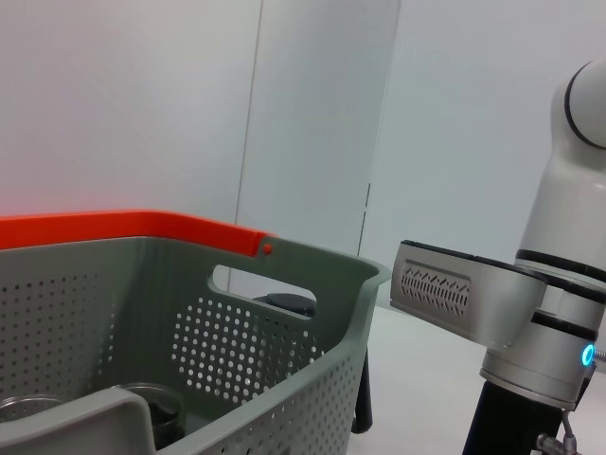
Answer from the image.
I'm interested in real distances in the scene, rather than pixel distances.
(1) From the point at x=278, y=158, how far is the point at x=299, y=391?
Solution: 47.1 centimetres
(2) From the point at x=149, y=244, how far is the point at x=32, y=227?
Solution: 11.2 centimetres
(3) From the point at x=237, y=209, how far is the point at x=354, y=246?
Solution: 37.8 centimetres
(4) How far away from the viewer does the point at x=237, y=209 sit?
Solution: 68.3 centimetres
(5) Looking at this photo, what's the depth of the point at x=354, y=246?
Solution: 101.5 centimetres
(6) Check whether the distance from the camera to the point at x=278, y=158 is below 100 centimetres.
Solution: yep
